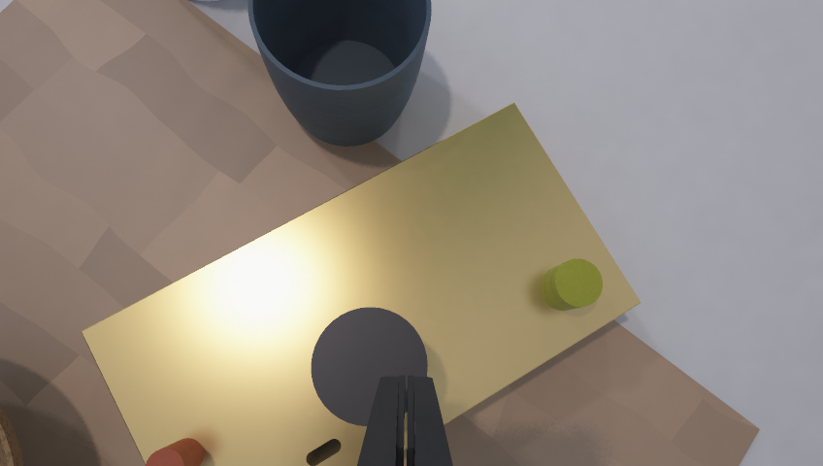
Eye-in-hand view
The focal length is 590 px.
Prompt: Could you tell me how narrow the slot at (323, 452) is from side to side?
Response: 0.2 in

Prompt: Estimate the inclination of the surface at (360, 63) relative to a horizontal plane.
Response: 0°

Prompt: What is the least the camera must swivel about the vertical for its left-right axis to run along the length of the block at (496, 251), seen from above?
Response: 30°

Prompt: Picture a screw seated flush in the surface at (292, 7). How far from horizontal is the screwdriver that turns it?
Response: 3°

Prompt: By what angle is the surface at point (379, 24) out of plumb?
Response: 7°

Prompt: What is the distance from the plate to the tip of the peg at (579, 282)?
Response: 0.9 in

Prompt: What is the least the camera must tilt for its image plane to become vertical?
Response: 78°

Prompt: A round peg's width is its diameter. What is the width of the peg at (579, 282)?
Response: 0.8 in

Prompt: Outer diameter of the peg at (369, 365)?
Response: 1.5 in

